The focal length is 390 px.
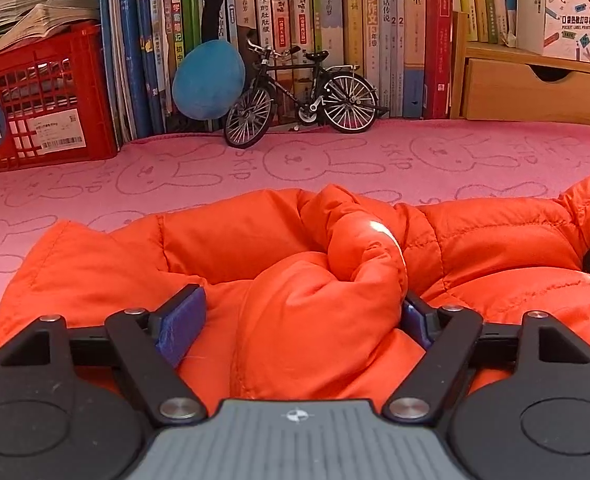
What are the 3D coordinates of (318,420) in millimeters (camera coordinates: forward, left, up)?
(59, -4, -30)

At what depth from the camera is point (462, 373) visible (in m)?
0.074

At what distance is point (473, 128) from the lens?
1.204 ft

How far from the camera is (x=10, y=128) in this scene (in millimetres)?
329

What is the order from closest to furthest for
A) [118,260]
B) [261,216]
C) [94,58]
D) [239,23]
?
[118,260], [261,216], [94,58], [239,23]

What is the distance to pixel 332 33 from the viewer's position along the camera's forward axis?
1.225ft

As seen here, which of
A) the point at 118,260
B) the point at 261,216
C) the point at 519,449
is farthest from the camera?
the point at 261,216

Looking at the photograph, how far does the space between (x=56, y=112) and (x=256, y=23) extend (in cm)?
22.3

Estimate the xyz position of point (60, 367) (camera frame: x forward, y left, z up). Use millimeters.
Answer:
(68, 48, -28)

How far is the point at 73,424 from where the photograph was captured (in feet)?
0.171

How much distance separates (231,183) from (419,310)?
0.710ft

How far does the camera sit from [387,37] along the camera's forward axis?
0.361 m

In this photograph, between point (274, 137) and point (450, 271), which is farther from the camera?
point (274, 137)

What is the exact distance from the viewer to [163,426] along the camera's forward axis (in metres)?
0.058

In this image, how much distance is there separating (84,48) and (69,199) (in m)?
0.141

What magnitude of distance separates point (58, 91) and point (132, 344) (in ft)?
1.135

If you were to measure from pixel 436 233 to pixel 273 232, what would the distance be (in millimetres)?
70

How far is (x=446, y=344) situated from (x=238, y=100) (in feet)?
1.037

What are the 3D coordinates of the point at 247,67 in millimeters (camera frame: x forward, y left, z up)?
(354, 47, 168)

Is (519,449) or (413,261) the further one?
(413,261)

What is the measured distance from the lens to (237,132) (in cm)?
35.2

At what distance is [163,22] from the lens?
0.306 metres

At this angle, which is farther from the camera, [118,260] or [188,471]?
[118,260]
